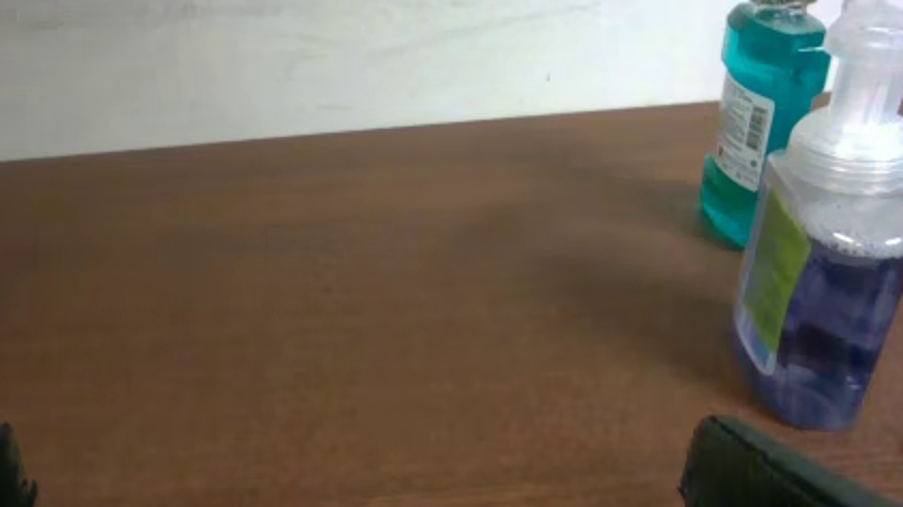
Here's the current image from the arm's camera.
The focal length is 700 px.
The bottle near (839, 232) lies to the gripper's right.
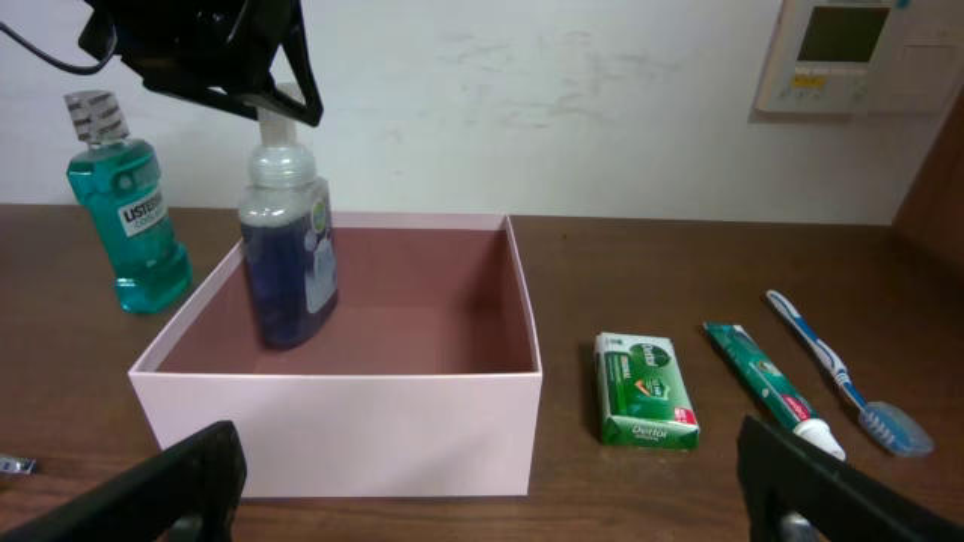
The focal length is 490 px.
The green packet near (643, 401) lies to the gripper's right.
